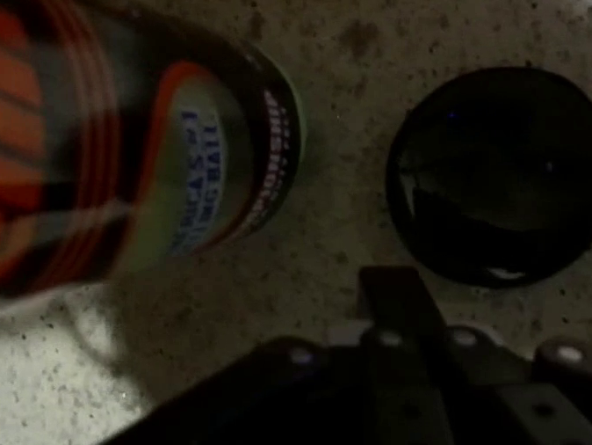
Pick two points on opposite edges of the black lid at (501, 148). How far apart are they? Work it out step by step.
True size ≈ 7.5 cm
Edge pixels: (501, 68), (501, 286)
Apparent size = 286 − 68 = 218 px
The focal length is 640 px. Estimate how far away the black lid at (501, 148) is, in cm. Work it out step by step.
Distance = focal length × true size ÷ apparent size = 640 × 7.5 ÷ 218 = 22.0 cm
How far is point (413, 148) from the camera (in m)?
0.230
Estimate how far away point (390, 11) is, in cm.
24.0
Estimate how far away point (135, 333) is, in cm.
30.1
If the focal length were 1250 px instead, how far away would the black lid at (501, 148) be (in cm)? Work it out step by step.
Distance = focal length × true size ÷ apparent size = 1250 × 7.5 ÷ 218 = 43.0 cm
